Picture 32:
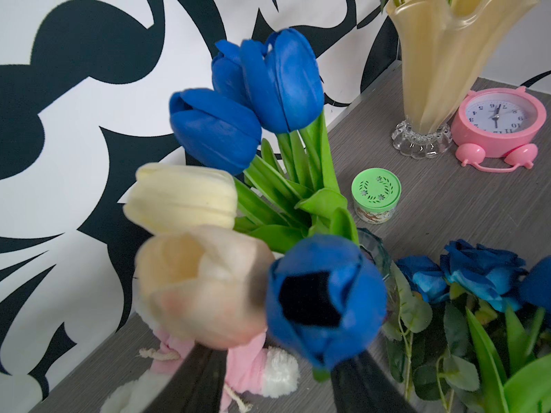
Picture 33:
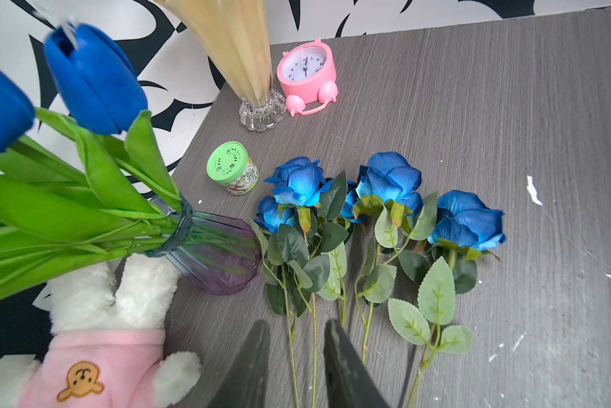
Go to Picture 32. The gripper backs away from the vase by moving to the left.
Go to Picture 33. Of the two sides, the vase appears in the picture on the left.
